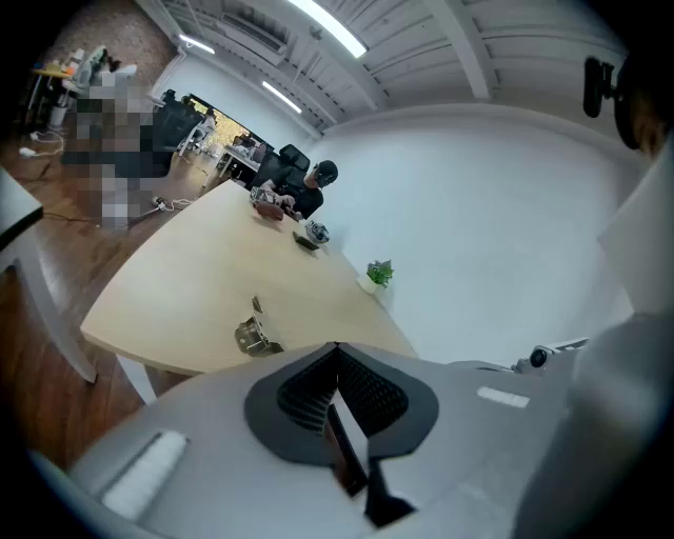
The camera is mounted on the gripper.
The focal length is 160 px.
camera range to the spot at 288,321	13.5 inches
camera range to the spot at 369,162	65.3 inches
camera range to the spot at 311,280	22.6 inches
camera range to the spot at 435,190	37.9 inches
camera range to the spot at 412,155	48.5 inches
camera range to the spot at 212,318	8.4 inches
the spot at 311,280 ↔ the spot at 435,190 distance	42.3 inches
